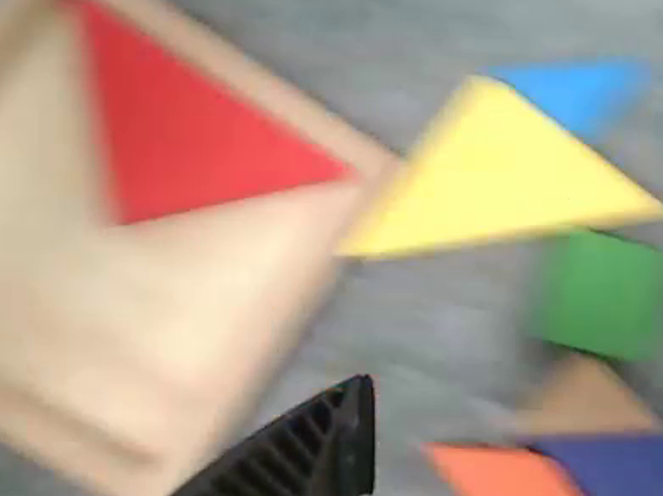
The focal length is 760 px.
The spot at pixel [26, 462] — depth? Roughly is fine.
23 centimeters or so.
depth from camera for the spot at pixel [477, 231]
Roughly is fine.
About 23 centimeters.
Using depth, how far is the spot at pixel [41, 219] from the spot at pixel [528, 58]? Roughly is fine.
~15 centimeters
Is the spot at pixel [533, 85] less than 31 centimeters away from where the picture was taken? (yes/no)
yes
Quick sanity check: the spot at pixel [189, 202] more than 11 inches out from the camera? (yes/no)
no
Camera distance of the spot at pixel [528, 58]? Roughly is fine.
It's about 24 centimeters away.
